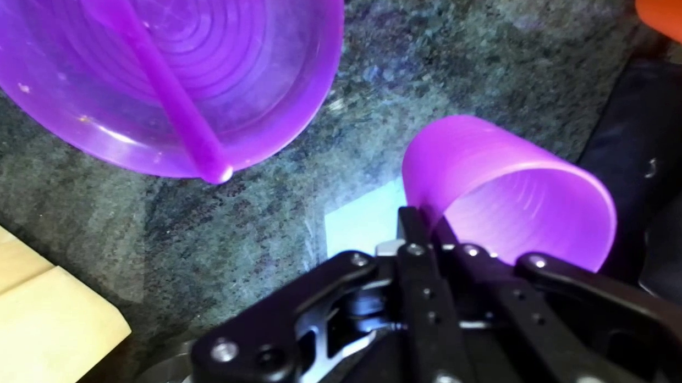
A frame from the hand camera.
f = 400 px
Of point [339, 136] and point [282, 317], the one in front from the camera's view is point [282, 317].
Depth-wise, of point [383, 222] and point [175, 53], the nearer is point [175, 53].
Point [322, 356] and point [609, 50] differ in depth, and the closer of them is point [322, 356].
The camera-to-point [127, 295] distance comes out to 0.393m.
